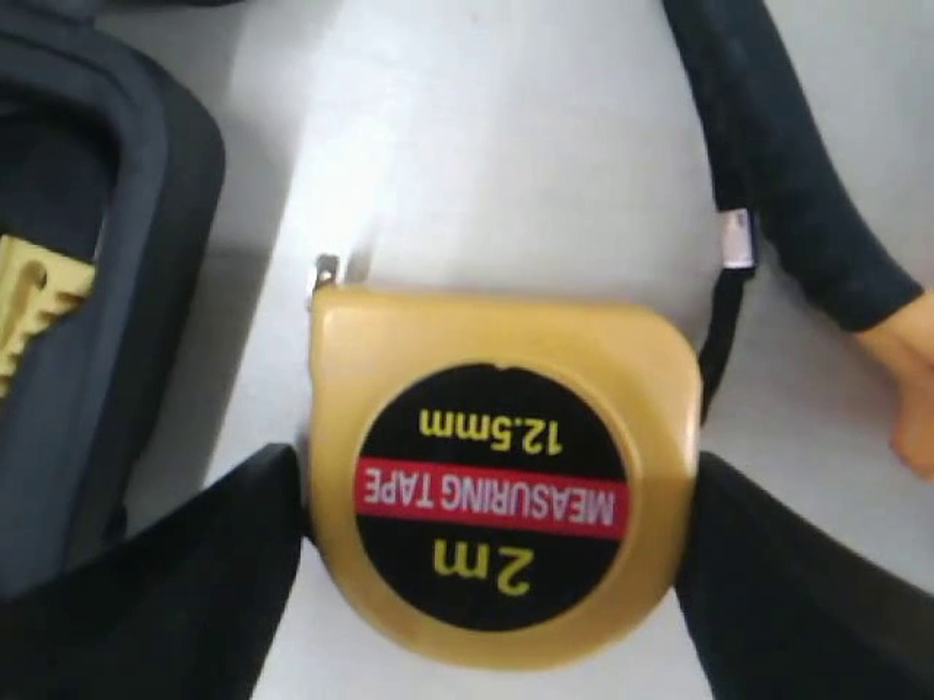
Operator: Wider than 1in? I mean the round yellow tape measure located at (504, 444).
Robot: yes
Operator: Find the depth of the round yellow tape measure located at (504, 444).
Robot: approx. 10.4cm
